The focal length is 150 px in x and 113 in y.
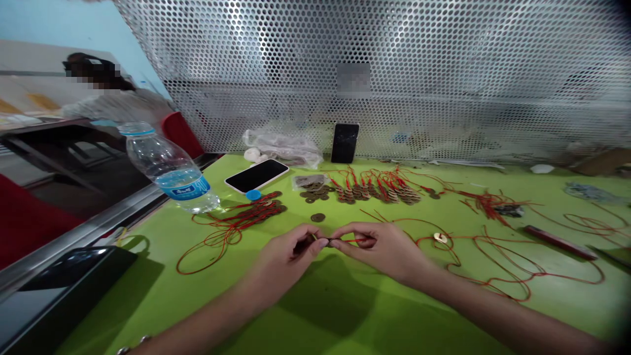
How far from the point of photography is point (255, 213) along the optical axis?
0.320 metres

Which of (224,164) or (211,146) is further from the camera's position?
(211,146)

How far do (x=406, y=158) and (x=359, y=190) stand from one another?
12.83 inches

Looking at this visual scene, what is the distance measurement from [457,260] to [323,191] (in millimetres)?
290

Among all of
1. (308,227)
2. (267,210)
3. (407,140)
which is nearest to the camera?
(308,227)

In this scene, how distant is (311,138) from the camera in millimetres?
513

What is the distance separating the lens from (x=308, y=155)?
1.609 feet

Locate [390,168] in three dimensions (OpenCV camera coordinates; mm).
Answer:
(242, -36, 515)

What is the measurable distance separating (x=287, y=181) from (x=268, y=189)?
56mm

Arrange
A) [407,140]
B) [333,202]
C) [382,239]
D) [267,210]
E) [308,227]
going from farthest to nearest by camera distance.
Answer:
[407,140] → [333,202] → [267,210] → [308,227] → [382,239]

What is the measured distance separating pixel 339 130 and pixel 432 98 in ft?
0.853

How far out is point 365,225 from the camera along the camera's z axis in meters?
0.195

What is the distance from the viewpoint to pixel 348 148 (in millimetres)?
501

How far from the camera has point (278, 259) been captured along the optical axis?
0.165m

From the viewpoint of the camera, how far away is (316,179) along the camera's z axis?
0.430m

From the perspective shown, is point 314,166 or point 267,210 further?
point 314,166

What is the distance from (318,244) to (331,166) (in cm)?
36.0

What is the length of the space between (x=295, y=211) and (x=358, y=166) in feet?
0.972

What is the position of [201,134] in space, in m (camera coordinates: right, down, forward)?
(-0.390, -0.185, 0.516)

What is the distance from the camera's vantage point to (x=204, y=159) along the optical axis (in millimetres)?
566

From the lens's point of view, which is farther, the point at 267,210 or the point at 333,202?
the point at 333,202

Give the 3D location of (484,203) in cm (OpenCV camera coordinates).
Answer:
(41.6, 8.7, 38.7)

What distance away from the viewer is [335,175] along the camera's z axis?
0.458 meters
